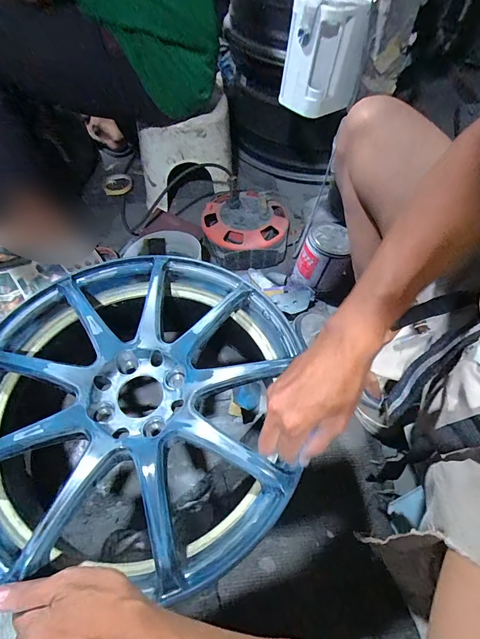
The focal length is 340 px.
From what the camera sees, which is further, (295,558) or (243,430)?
(243,430)

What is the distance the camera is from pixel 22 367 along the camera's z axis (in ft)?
1.418

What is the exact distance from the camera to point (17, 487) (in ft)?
2.024

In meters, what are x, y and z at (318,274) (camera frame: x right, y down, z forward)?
(0.166, -0.095, 0.723)

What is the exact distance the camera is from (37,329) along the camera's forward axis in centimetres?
49.4

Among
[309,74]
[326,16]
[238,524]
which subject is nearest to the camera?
[238,524]

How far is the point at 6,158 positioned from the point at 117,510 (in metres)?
0.718

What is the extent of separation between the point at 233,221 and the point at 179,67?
304 millimetres

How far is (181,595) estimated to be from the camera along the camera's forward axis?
30.5cm

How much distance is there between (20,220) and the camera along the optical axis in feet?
2.629

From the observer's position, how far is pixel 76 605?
275 mm

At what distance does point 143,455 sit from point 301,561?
0.293 m

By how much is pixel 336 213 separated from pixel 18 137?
0.699 m

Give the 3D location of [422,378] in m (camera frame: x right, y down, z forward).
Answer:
(0.212, 0.069, 0.395)

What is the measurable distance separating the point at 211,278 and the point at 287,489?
311 mm

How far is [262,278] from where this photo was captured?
770 mm

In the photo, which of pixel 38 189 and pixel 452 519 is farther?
pixel 38 189

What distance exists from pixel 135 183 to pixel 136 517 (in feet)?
2.691

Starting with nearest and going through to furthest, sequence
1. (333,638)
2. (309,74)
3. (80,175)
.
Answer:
(333,638) < (309,74) < (80,175)

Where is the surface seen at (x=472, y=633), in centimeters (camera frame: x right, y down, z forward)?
(14.9, 20.2, 21.8)

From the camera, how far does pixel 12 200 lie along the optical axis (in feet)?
2.478

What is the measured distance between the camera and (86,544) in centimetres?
49.4

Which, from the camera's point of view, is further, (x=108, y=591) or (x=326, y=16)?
(x=326, y=16)
